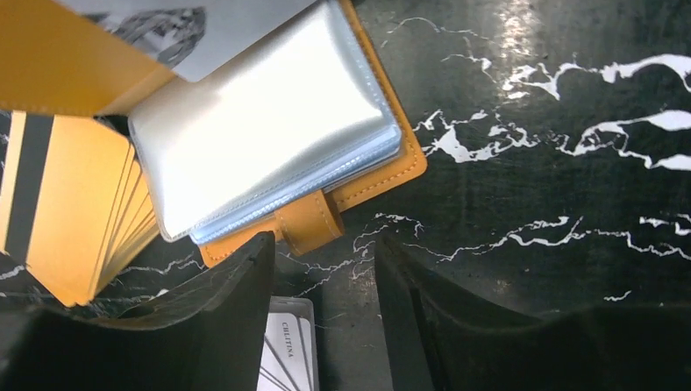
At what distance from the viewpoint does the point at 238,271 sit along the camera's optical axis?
3.92 inches

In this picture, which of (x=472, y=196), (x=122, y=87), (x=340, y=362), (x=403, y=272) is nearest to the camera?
(x=403, y=272)

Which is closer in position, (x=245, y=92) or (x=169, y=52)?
(x=169, y=52)

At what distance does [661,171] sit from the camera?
139 mm

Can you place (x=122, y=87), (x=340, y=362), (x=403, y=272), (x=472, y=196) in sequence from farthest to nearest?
1. (x=340, y=362)
2. (x=472, y=196)
3. (x=122, y=87)
4. (x=403, y=272)

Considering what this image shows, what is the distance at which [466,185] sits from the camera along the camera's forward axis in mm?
151

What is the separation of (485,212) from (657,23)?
3.22 inches

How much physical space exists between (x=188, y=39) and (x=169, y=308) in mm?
76

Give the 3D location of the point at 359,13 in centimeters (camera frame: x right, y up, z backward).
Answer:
(0.5, 6.7, -14.0)

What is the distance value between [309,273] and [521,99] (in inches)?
4.42

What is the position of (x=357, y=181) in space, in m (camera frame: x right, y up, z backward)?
(0.004, 0.006, -0.150)

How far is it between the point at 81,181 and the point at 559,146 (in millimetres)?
193

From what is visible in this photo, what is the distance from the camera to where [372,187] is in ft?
0.495

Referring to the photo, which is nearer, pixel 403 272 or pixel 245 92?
pixel 403 272

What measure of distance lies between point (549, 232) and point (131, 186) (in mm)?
173

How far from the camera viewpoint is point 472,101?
0.142 meters

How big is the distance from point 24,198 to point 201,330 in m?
0.157

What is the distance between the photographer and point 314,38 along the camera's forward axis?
0.129 m

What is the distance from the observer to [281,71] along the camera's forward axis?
5.23 inches

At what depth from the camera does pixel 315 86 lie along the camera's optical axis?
13.0 cm

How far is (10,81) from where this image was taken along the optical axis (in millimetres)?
96

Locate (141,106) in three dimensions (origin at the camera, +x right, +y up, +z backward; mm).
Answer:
(-82, 36, -147)
